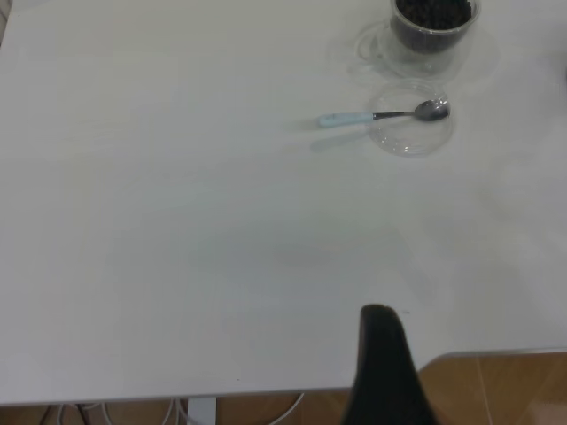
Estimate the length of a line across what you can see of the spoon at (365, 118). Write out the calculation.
Physical size ≈ 13.2 cm
Edge pixels: (319, 124), (449, 108)
Size in the image = √((449 - 319)² + (124 - 108)²) = 131 px
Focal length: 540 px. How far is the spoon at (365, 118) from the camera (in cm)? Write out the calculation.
Distance = focal length × physical size / size in the image = 540 × 13.2 / 131 = 54.4 cm
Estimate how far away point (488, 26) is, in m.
0.606
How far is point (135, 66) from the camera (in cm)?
58.6
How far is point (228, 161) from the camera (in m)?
0.534
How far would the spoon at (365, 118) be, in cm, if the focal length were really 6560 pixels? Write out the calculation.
Distance = focal length × physical size / size in the image = 6560 × 13.2 / 131 = 661.0 cm
